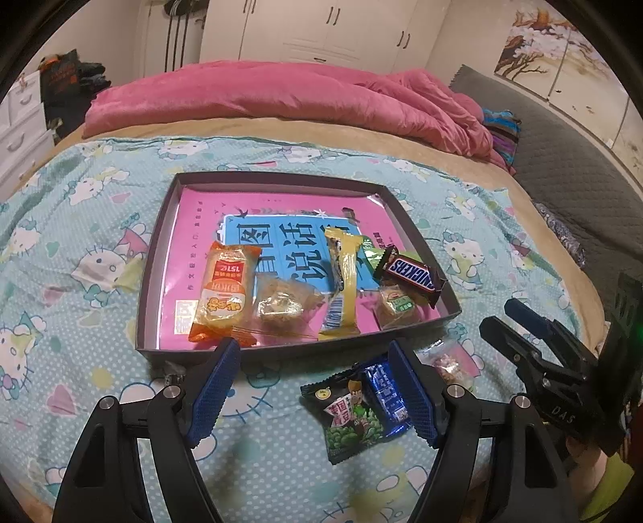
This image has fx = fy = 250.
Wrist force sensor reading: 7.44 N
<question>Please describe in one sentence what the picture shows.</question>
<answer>The picture shows a shallow box of packaged snacks resting on a patterned sheet on a bed, with further packets lying outside the box and black gripper arms in the foreground.</answer>
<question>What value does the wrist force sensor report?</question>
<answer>The wrist force sensor reports 7.44 N.</answer>
<question>Hey, which is nearer the camera, the green packet near x=372, y=254 or the Snickers near x=412, y=276?</question>
<answer>The Snickers</answer>
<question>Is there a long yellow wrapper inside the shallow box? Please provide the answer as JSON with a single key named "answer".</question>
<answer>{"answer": "yes"}</answer>
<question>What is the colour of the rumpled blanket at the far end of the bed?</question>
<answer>The rumpled blanket is pink.</answer>
<question>hey which is further back, the blue wrapped snack near x=387, y=396 or the dark tray near x=161, y=250</question>
<answer>The dark tray</answer>
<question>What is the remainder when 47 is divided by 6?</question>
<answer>The remainder is 5.</answer>
<question>Is the green-and-black pea packet near x=349, y=414 nearer to the camera than the point near x=201, y=225, or the other way round?</question>
<answer>The green-and-black pea packet</answer>
